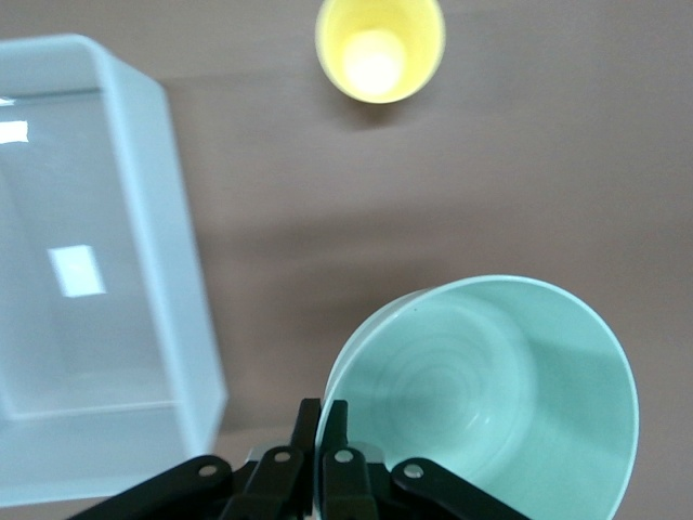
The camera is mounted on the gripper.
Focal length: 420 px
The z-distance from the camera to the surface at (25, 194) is 36 cm.
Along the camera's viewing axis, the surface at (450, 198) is 37 cm out.
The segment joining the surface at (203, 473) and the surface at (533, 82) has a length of 36 cm.
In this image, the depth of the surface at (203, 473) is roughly 11 cm.
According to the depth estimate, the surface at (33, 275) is 38 cm from the camera.
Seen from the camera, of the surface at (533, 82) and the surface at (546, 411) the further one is the surface at (533, 82).
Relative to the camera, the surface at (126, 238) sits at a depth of 37 cm.
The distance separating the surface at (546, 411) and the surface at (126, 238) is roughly 35 cm.
